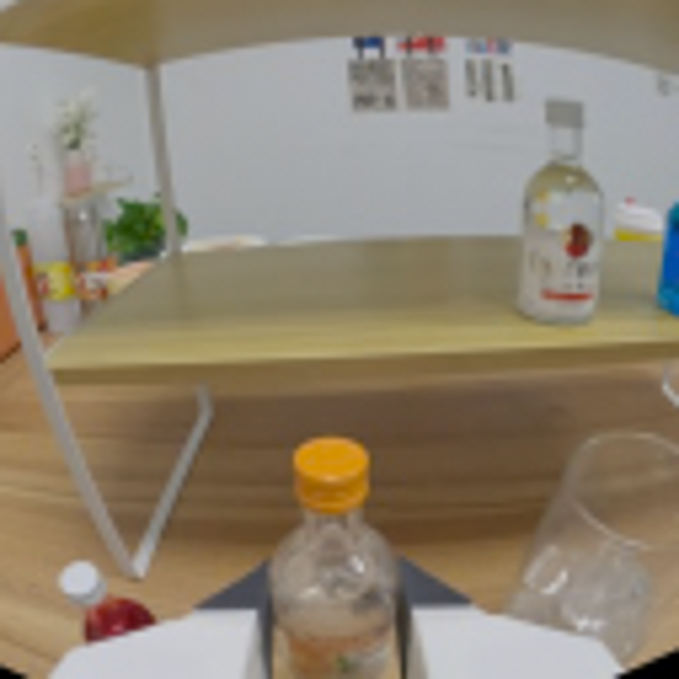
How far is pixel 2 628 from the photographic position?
194mm

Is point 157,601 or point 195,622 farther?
point 157,601

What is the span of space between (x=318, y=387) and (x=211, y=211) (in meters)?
1.69

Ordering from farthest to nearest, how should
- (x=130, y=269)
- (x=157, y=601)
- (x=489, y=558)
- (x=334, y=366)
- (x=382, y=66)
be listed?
(x=382, y=66)
(x=130, y=269)
(x=489, y=558)
(x=157, y=601)
(x=334, y=366)

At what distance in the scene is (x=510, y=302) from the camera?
0.22 meters

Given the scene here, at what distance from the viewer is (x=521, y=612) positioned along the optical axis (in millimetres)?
151

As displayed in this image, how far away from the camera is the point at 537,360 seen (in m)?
0.18

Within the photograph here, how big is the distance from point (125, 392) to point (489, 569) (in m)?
0.40

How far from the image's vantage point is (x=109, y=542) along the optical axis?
0.23m

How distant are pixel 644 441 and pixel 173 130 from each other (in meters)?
2.07

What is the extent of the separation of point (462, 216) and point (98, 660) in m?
2.05

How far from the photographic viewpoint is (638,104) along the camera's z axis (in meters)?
1.65

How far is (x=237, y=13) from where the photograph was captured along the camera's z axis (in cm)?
20.3

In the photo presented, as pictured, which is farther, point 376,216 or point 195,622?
point 376,216

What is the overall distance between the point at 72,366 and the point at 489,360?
17.9 centimetres

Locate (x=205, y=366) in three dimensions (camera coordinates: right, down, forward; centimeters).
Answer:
(-5.3, 1.1, 18.2)

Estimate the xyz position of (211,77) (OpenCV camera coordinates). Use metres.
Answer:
(-0.532, -1.112, 1.700)

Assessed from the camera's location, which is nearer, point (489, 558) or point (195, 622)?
point (195, 622)

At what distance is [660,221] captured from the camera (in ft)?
1.83

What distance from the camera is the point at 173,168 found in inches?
73.34

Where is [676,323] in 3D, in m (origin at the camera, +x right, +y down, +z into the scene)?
(0.166, -0.008, 0.185)

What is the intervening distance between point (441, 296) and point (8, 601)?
33.9cm

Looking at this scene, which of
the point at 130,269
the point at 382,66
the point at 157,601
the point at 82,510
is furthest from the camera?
the point at 382,66
